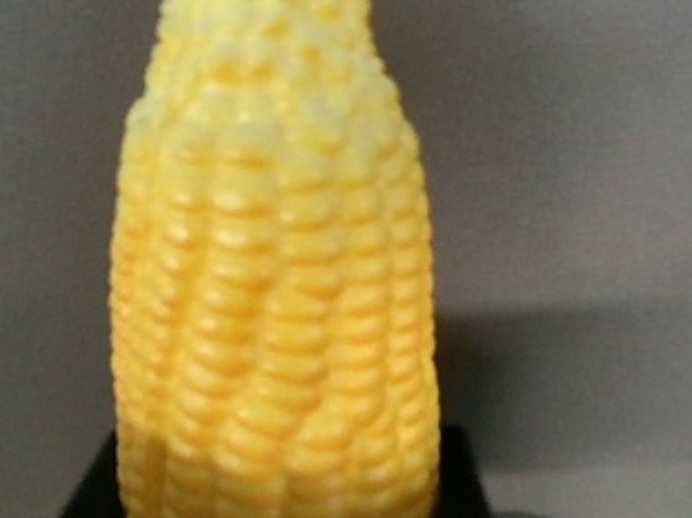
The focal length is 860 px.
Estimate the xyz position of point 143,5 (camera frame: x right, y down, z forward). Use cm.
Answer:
(-2.9, -3.7, 12.1)

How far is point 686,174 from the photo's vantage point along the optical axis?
0.442ft

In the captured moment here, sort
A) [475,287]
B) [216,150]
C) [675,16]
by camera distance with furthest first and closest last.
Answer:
1. [475,287]
2. [675,16]
3. [216,150]

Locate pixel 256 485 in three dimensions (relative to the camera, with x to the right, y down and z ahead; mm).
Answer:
(-11, 28, 112)

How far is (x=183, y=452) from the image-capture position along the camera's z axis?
11.3 cm

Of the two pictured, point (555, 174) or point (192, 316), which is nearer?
point (192, 316)

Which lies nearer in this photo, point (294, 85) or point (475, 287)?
point (294, 85)

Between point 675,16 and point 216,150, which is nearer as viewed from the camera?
point 216,150

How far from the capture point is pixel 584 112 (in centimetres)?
13.0

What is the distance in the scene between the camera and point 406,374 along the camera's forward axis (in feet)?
0.377

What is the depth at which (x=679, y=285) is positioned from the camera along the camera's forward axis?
0.475 feet

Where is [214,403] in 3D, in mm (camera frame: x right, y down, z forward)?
(-16, 18, 109)

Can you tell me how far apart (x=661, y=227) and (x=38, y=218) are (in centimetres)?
10.1

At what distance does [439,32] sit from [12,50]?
0.063 metres

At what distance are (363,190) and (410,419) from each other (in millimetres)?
34

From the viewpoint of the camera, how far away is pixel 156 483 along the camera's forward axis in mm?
118

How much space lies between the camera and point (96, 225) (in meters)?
0.140

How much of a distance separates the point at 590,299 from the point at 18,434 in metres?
0.105

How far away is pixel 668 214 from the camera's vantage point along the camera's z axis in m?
0.138

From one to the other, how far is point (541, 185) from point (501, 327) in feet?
0.089

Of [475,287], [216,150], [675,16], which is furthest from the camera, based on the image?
[475,287]

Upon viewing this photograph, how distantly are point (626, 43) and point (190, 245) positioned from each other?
7.0cm

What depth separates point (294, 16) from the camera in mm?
98
